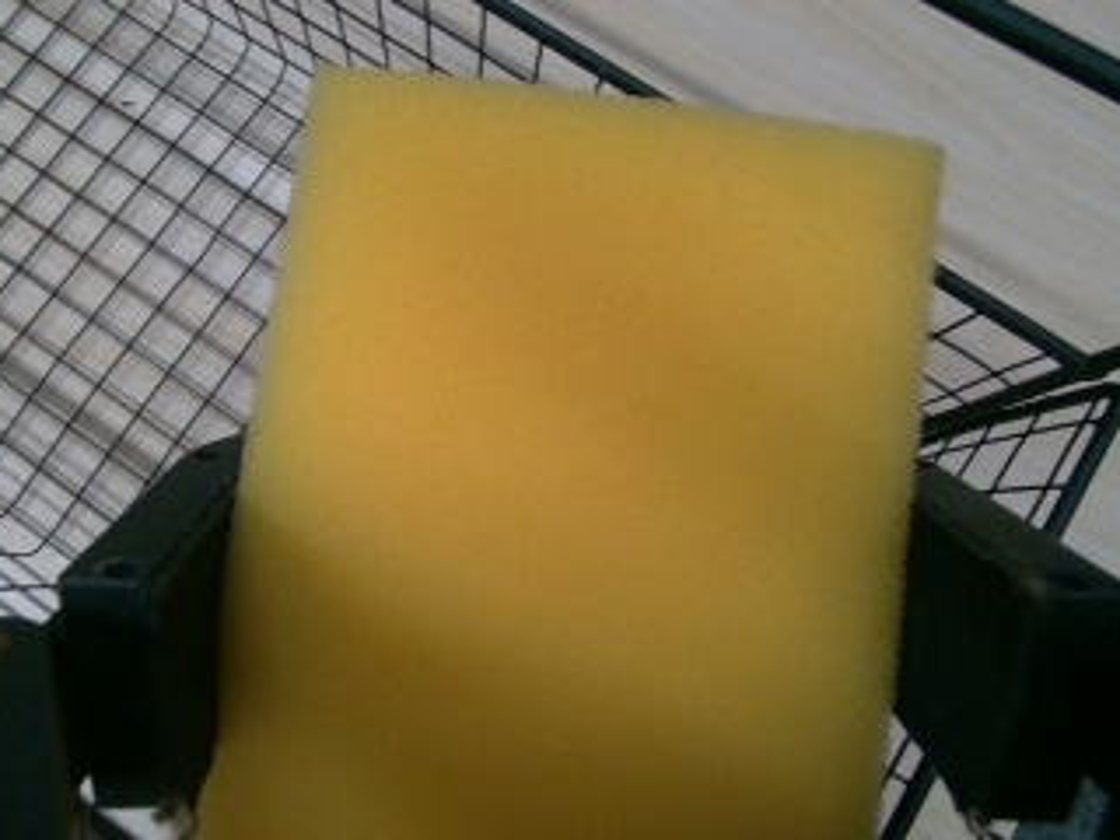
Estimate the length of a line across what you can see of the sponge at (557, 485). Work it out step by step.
Real size ≈ 6.3 cm
Endpoints: (245, 448), (909, 527)
Apparent size = √((909 − 245)² + (527 − 448)²) = 669 px
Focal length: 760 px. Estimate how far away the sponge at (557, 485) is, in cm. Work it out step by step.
Depth = focal length × real size ÷ apparent size = 760 × 6.3 ÷ 669 = 7.2 cm
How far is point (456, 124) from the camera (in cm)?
7.2
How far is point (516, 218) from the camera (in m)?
0.07
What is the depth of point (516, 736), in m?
0.07
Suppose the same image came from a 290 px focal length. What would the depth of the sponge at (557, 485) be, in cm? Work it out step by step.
Depth = focal length × real size ÷ apparent size = 290 × 6.3 ÷ 669 = 2.7 cm
